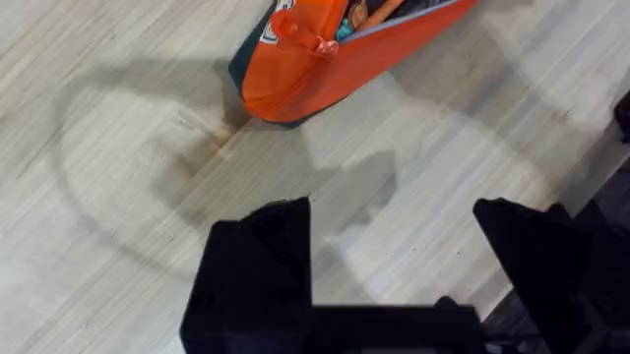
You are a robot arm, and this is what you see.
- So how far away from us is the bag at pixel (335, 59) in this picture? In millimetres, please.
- 244 mm.
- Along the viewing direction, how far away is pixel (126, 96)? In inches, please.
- 11.3 in.
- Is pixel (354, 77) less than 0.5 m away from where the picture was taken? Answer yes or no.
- Yes.
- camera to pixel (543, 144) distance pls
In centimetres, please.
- 41.0 cm.
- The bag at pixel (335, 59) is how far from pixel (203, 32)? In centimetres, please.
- 12.3 cm.
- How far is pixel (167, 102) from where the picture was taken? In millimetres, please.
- 296 mm.
